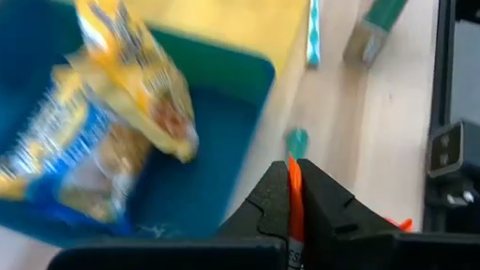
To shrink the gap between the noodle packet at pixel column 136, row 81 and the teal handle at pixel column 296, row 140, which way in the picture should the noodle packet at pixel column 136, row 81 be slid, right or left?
Right.
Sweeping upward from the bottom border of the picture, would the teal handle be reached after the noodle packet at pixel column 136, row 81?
No.
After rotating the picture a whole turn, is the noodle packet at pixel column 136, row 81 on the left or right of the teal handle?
Left.
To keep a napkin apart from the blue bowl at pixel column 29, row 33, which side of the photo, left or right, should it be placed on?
Right.
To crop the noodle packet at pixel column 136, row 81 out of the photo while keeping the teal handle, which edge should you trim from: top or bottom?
Top.
